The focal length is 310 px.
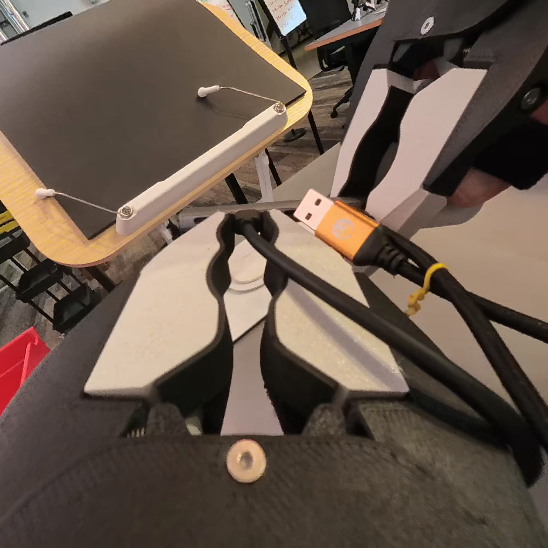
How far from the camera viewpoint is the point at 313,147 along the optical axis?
2.669 m

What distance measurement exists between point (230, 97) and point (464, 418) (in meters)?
0.357

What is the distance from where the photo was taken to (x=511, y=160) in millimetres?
118

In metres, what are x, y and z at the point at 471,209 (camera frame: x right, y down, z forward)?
(0.089, -0.031, 0.148)

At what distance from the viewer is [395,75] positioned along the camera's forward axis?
0.141m

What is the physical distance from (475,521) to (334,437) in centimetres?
2.0

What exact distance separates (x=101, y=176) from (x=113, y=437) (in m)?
0.289

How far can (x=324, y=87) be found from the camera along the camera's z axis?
4.113m

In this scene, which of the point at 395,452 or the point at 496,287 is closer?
the point at 395,452

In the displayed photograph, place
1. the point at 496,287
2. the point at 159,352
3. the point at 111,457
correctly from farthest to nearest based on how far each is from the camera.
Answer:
the point at 496,287
the point at 159,352
the point at 111,457

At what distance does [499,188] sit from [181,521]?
148 mm

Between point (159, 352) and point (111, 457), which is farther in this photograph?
point (159, 352)

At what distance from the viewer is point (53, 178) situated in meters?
0.269

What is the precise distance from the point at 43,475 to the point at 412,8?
7.35 inches

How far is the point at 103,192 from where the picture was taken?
272 millimetres

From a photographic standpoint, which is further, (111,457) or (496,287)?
(496,287)

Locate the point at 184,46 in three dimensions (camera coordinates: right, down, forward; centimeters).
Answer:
(-11.1, -27.7, 34.3)

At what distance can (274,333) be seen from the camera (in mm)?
77

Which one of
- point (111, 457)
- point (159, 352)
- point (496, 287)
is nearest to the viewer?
point (111, 457)

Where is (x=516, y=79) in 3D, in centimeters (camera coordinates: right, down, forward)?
(7.0, -5.7, 9.2)

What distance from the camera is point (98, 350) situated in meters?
0.069

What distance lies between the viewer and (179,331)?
0.247 feet

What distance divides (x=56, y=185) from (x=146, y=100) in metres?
0.132
